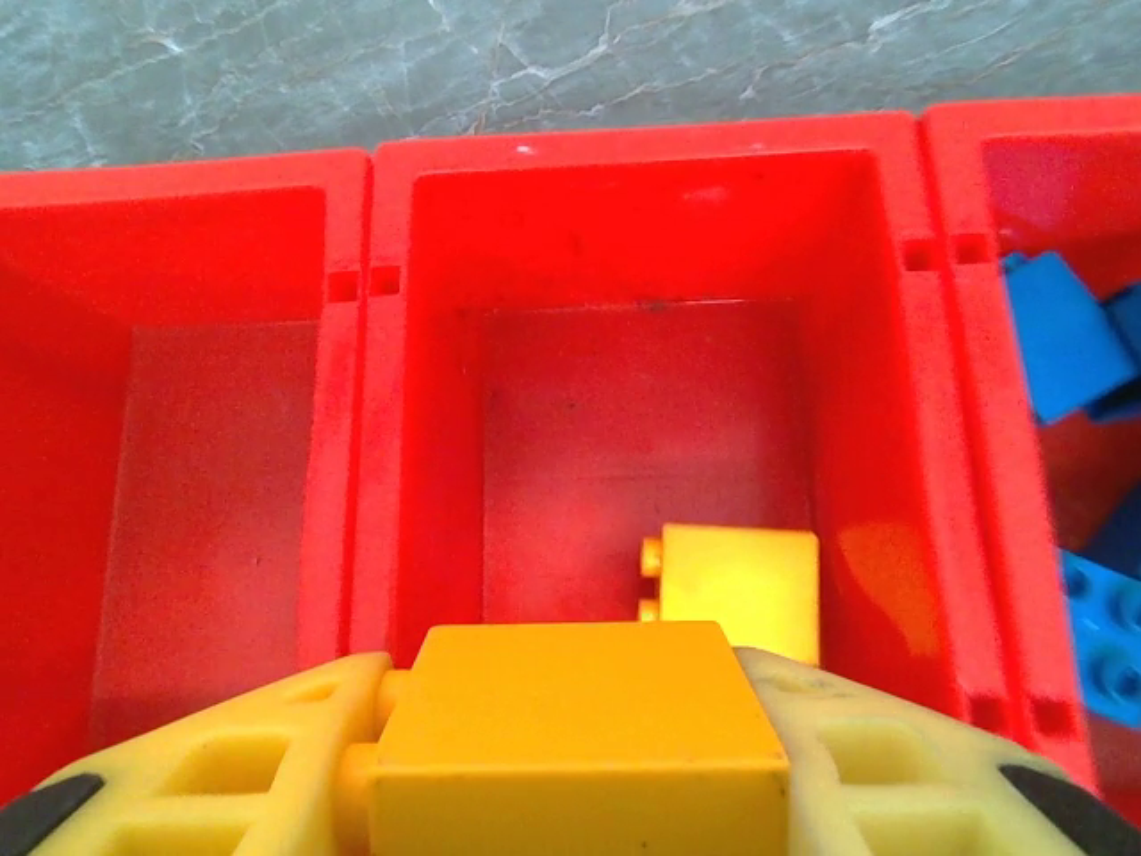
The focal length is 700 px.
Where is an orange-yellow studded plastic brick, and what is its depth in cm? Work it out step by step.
Pixel: (541, 739)
Edge pixels: (380, 739), (778, 739)
Size in pixels = 778 - 380 = 398 px
Actual size ≈ 3.6 cm
Distance from the camera = focal length × actual size / size in pixels = 700 × 3.6 / 398 = 6.3 cm
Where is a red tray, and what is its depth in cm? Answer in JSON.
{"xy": [180, 307], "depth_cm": 22.3}
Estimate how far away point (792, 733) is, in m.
0.068
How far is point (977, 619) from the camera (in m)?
0.125
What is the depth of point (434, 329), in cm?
16.9
